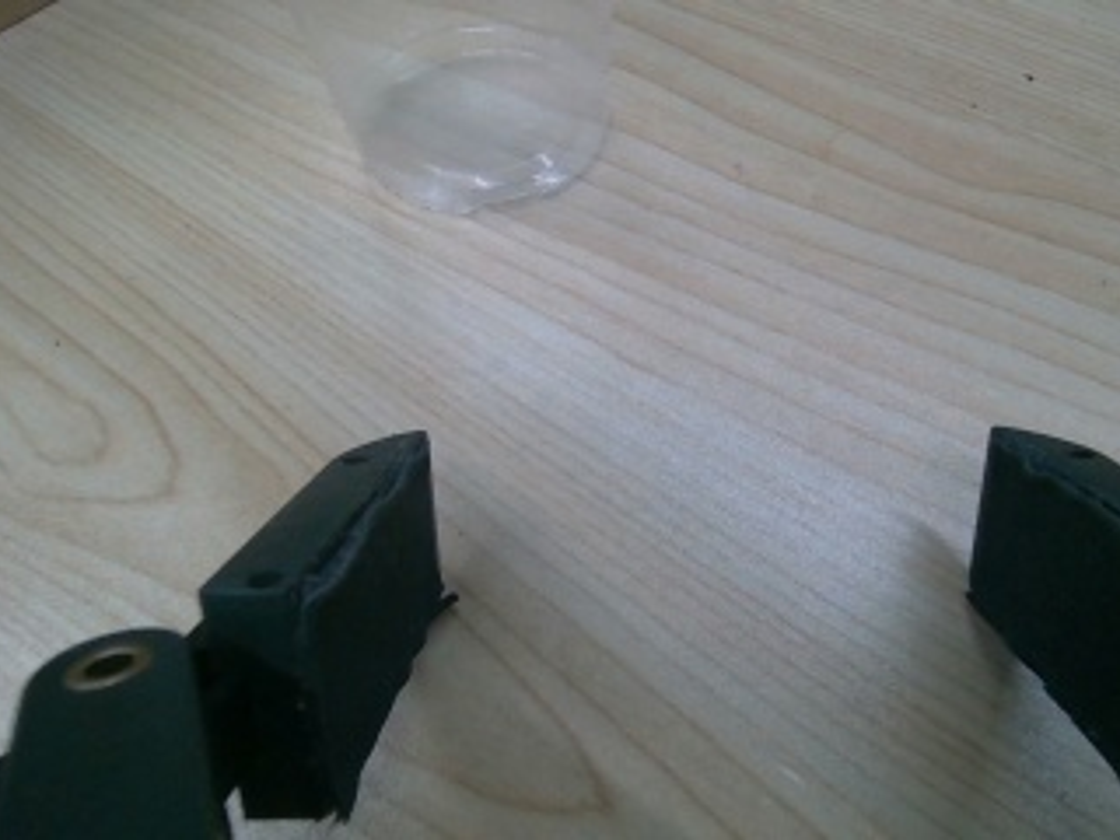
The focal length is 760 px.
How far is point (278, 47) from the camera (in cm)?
16.2
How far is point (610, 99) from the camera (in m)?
0.153
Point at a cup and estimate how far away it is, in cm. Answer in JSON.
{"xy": [463, 78], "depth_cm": 14.8}
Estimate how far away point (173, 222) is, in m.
0.137
